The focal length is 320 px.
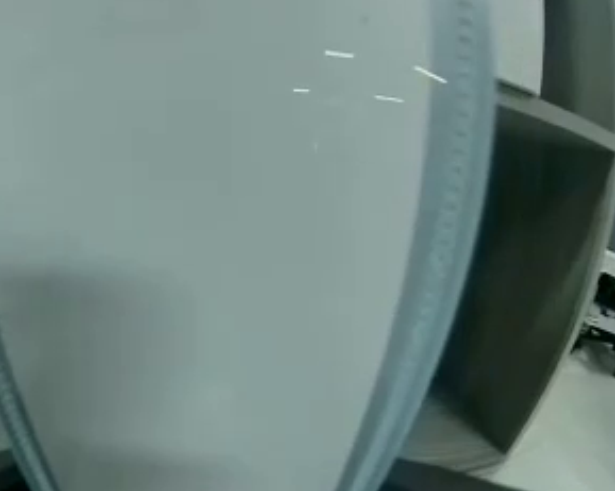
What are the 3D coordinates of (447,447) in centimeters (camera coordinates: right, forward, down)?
(14.4, 27.6, 17.8)

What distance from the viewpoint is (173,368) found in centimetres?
3.8

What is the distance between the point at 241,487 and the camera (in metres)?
0.047

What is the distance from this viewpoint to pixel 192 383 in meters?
0.040

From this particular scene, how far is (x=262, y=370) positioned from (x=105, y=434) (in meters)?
0.028

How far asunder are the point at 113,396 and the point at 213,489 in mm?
27

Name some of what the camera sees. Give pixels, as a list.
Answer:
- box (194, 181)

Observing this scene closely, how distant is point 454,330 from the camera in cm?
36.5

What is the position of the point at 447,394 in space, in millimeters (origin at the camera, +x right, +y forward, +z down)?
(168, 354, 159)

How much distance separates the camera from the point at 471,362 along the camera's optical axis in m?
0.345

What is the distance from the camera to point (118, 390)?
0.036 meters

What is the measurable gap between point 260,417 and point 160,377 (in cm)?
1.7

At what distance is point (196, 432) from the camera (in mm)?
42

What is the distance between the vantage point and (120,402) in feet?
0.121
